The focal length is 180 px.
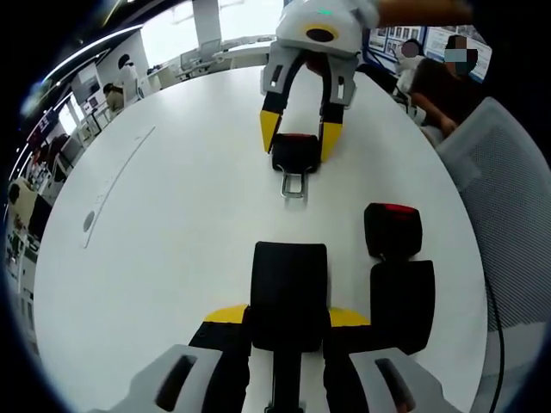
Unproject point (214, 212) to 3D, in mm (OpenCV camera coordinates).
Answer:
(-72, -9, 179)

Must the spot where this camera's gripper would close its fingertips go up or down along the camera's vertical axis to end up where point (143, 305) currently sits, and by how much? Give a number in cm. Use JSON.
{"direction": "down", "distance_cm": 2.8}

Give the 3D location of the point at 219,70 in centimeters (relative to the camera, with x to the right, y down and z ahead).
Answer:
(-118.9, -274.8, 232.1)

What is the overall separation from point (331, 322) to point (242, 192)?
152 mm

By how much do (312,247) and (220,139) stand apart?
218 millimetres

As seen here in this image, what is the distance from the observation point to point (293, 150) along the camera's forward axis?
18.3 centimetres

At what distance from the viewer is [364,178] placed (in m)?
0.19

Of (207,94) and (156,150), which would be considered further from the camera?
(207,94)

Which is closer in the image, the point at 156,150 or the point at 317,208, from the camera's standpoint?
the point at 317,208

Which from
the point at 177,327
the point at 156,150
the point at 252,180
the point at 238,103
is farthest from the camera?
the point at 238,103

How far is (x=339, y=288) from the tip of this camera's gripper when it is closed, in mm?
48

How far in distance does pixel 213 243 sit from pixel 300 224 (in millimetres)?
84

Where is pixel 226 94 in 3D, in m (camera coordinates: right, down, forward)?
(-0.137, -0.301, 0.342)

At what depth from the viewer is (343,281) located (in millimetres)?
141

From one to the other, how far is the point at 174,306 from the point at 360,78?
2.228 ft

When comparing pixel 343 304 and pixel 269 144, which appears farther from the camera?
pixel 269 144

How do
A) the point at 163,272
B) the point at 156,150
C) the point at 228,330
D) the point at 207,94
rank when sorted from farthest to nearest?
the point at 207,94
the point at 156,150
the point at 163,272
the point at 228,330

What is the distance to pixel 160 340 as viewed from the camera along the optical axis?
0.11 meters

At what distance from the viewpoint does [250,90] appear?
0.34 m

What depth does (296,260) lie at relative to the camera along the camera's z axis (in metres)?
0.11

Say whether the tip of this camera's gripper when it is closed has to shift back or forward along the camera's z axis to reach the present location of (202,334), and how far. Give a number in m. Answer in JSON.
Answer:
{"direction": "back", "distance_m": 0.046}

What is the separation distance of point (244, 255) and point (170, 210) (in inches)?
4.32

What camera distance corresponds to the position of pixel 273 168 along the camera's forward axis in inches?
7.75

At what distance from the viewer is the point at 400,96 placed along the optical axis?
1.26m

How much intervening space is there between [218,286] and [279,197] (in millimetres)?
104

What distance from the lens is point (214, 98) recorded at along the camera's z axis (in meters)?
0.34

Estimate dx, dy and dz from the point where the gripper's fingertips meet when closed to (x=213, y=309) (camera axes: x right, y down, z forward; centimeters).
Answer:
(-6.3, 1.6, 1.7)
